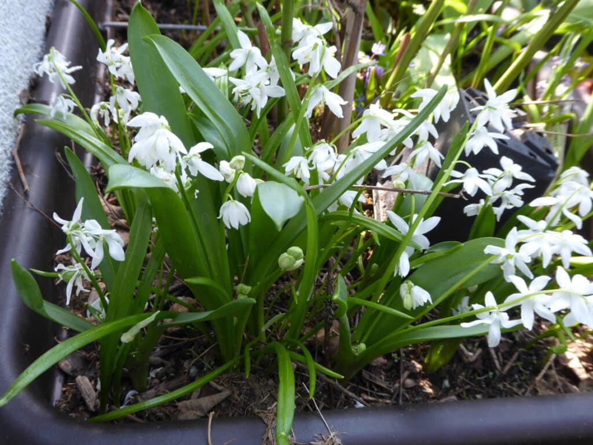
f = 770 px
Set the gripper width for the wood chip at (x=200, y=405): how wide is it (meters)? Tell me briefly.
0.009 metres

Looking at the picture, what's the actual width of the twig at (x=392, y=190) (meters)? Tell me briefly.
Looks like 0.002 metres.

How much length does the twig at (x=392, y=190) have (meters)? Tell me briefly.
0.076 metres or so.

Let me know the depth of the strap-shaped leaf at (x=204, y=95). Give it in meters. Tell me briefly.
Somewhere near 0.359 metres.

